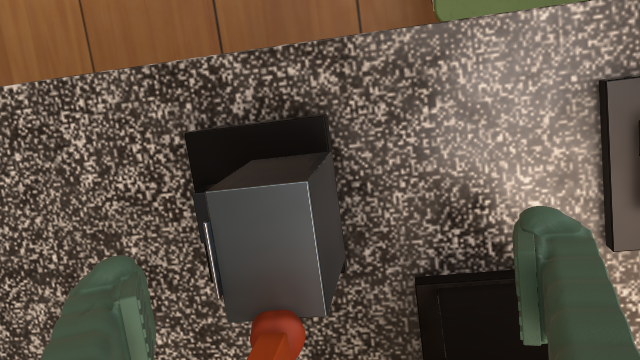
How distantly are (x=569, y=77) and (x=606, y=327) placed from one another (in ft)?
1.847

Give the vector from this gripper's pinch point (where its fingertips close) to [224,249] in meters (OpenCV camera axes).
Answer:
(-0.086, 0.020, 0.265)

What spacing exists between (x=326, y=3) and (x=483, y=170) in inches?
39.61

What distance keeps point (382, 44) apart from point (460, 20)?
0.089 metres

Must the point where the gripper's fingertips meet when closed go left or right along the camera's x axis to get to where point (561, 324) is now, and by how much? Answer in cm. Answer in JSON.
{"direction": "right", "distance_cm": 5.3}

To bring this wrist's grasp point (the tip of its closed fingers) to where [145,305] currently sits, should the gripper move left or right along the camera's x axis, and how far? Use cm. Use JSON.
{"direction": "left", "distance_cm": 6.9}

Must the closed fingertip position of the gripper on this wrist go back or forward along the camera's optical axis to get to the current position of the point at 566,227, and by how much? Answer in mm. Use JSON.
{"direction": "back", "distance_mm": 28}

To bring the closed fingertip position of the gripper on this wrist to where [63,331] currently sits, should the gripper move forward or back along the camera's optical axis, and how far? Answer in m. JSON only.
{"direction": "back", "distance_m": 0.056}

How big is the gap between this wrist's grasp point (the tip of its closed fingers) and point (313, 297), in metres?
0.269

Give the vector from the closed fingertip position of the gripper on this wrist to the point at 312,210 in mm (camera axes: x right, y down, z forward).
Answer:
(-10, -14, 248)

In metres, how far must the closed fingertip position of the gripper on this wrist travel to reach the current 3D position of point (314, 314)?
0.276

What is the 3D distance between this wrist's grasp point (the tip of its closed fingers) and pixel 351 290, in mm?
504

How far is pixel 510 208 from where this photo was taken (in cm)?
67.4

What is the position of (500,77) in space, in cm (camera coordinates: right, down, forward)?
(20.1, -11.4, 64.6)

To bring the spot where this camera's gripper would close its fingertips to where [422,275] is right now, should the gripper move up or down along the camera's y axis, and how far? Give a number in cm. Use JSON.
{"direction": "down", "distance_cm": 7.7}

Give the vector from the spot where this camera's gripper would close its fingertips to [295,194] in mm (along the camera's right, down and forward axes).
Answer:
(-24, -28, 246)

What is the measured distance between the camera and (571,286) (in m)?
0.158

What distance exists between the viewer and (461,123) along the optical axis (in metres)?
0.662

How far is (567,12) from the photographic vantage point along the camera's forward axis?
0.622 metres

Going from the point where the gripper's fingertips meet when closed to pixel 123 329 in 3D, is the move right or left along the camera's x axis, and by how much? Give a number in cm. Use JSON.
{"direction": "left", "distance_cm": 6.9}
